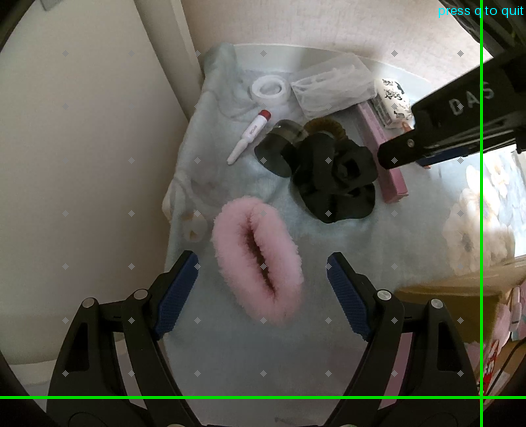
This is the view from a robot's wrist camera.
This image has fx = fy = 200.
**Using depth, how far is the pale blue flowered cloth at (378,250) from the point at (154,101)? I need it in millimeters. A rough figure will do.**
About 237 millimeters

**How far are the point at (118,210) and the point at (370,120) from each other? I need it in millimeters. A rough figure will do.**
About 231 millimeters

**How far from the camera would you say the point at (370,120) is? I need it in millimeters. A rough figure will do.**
About 162 millimeters

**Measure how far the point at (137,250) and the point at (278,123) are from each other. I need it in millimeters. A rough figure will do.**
About 156 millimeters

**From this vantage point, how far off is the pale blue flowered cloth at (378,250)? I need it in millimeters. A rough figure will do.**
About 150 millimeters

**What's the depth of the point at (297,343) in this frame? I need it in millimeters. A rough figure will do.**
About 130 millimeters

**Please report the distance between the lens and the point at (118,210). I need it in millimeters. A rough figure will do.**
About 126 millimeters

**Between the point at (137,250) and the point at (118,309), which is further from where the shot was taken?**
The point at (137,250)

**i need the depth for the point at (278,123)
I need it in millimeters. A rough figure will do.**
About 149 millimeters

